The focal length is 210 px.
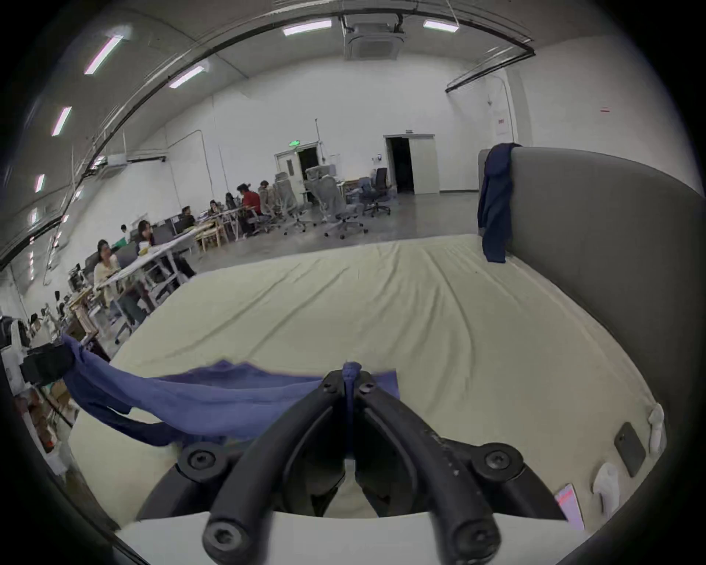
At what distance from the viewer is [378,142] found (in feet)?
18.64

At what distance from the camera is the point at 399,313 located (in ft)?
1.96

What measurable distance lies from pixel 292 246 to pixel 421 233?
195.6 centimetres

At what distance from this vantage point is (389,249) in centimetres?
104.9

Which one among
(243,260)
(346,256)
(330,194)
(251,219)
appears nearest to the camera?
(346,256)

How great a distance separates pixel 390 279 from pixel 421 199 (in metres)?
5.73

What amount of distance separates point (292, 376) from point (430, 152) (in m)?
7.58

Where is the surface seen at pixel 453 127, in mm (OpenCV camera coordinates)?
(3418, -5296, 5283)

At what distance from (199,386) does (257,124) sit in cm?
776.1

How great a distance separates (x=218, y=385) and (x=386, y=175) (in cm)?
435.6

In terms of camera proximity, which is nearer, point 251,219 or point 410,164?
point 251,219

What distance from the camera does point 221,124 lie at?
192.82 inches

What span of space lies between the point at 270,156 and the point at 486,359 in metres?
7.52

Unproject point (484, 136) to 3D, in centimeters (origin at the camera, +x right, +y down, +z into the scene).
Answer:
(471.8, -527.2, 529.9)

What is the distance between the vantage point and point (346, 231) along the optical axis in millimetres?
3333

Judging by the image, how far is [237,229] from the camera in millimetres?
4467

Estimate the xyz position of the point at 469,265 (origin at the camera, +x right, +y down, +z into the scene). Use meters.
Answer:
(0.486, -0.073, 0.783)

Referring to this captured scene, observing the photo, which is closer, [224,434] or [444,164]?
[224,434]

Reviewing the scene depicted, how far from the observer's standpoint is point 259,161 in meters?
5.76

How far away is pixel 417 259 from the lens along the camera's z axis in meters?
0.91

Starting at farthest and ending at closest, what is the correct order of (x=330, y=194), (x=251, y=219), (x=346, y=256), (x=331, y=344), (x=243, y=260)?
(x=251, y=219)
(x=243, y=260)
(x=330, y=194)
(x=346, y=256)
(x=331, y=344)

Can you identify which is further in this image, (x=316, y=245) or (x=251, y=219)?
(x=251, y=219)

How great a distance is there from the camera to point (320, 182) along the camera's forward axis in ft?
8.19
